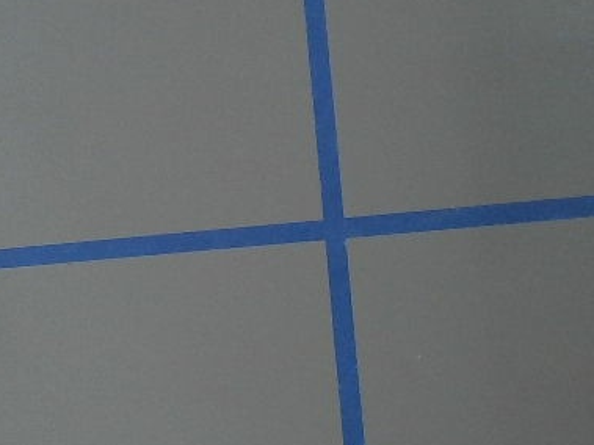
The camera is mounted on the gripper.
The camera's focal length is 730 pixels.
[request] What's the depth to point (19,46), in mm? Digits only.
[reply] 384
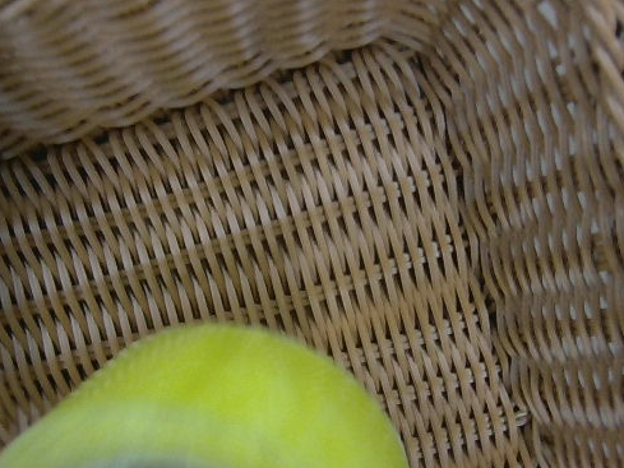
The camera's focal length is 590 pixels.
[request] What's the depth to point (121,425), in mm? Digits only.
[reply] 127
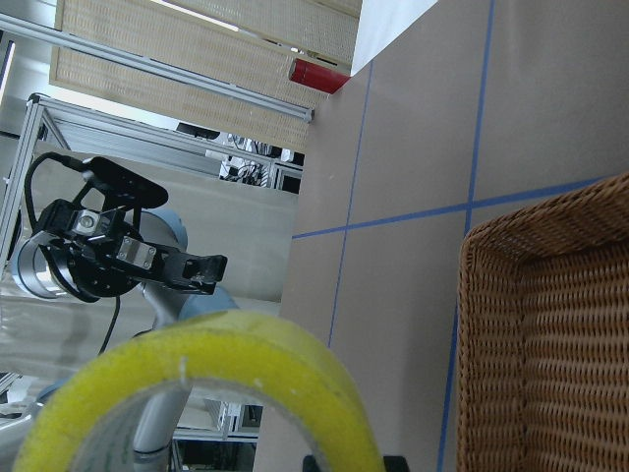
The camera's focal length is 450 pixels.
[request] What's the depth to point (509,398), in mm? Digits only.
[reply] 468
